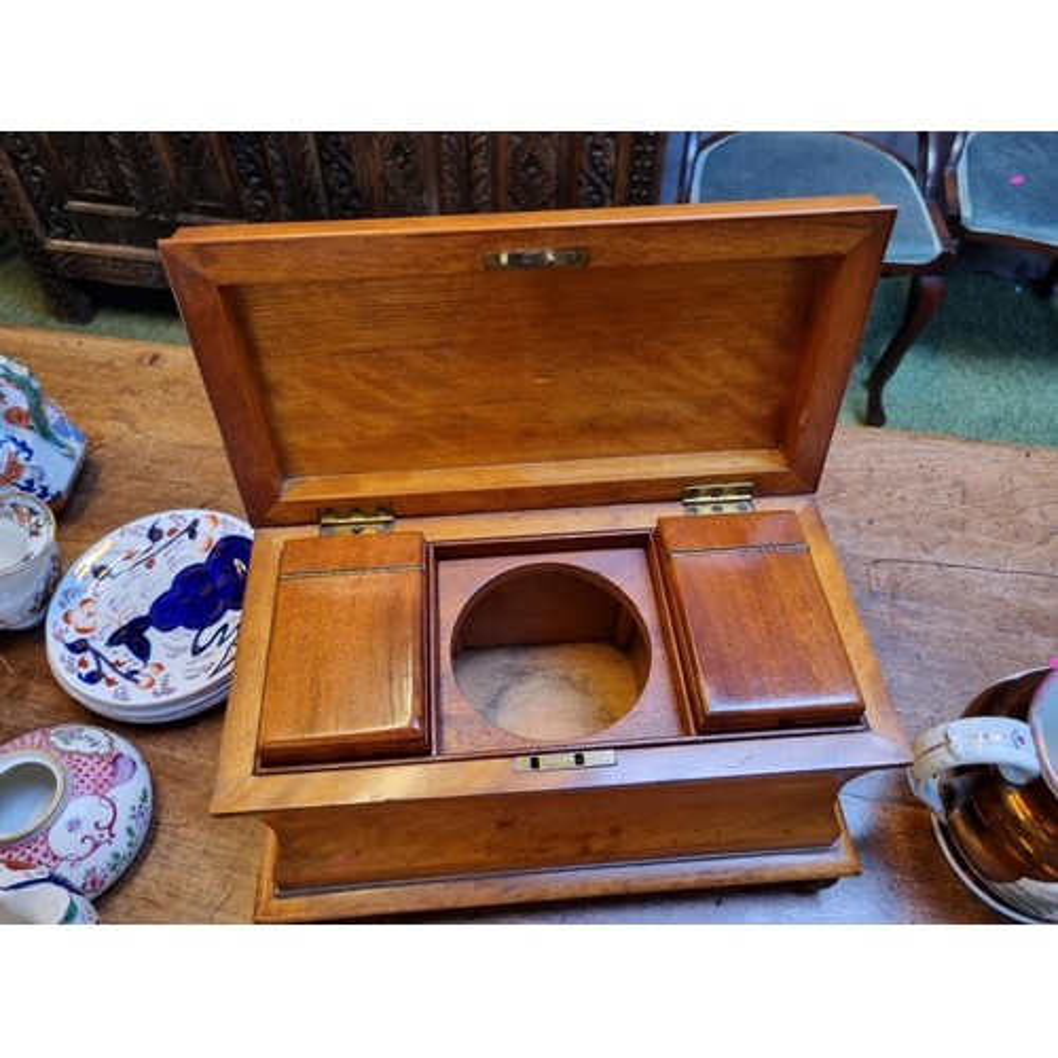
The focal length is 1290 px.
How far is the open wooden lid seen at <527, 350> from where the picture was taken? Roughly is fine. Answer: About 62 cm.
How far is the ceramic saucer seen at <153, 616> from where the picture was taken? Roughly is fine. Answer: About 74 cm.
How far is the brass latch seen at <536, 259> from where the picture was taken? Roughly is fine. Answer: About 57 cm.
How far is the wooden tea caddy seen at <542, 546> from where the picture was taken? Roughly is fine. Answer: About 66 cm.
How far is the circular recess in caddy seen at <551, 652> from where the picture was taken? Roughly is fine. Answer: About 72 cm.
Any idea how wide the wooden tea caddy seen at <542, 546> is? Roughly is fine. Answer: About 33 cm.
